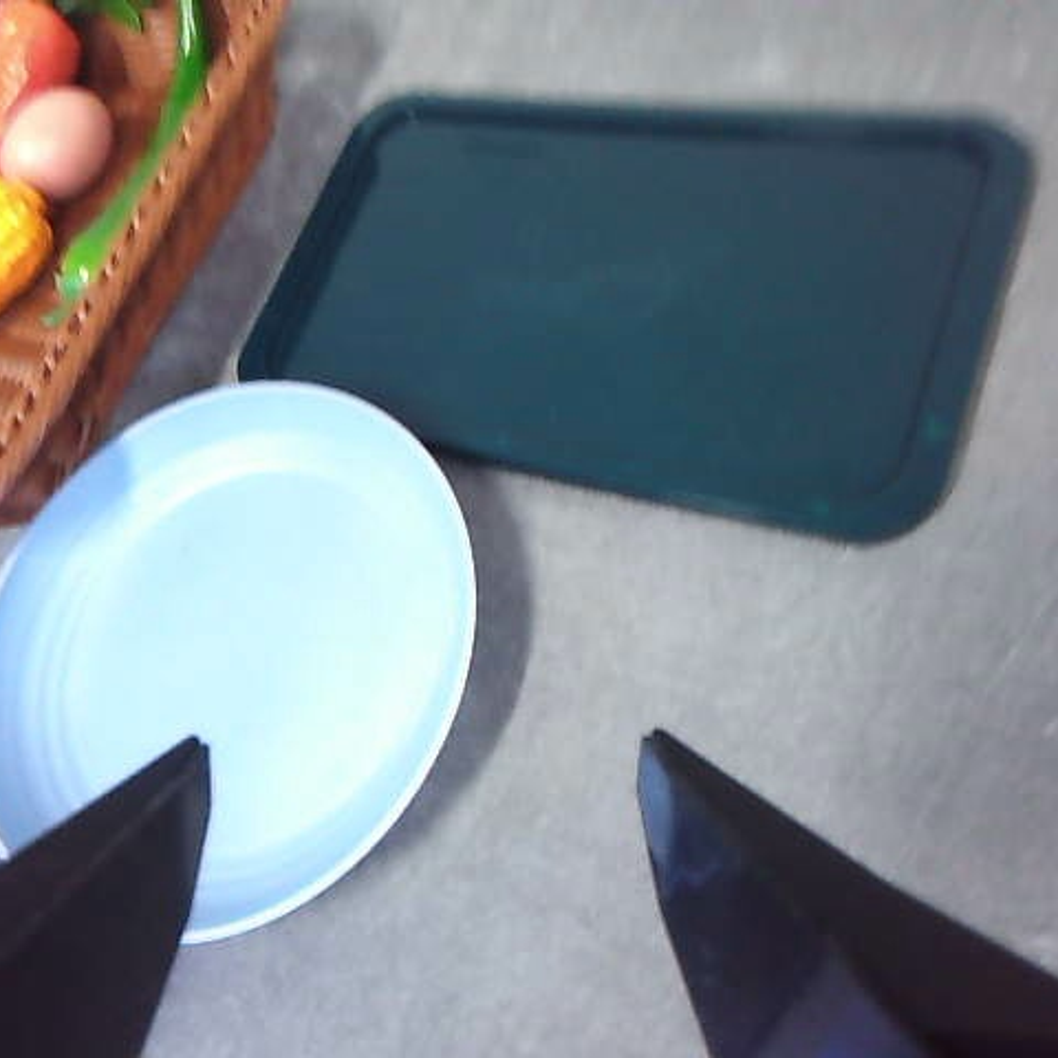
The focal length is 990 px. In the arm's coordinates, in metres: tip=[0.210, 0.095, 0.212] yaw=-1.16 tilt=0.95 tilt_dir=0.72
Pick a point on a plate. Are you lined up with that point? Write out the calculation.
Plate: pixel (245, 583)
Where the gripper would land if lowered vertically: (683, 947)
Error right in the picture ≈ -0.145 m
Error up in the picture ≈ 0.131 m
Picture right, in the arm's axes = (cos(yaw), sin(yaw)) = (cos(-1.16), sin(-1.16)) = (0.399, -0.917)
Picture up, in the arm's axes = (-sin(yaw), cos(yaw)) = (0.917, 0.399)
Move = error right · picture right + error up · picture up = -0.145 · (0.399, -0.917) + 0.131 · (0.917, 0.399) = (0.062, 0.185) m
New position = tip + move = (0.210, 0.095) + (0.062, 0.185) = (0.272, 0.280) m
Length of the move = √(0.062² + 0.185²) = 0.195 m
Lined up (within 0.02 m)? 0.195 ≥ 0.02, so no
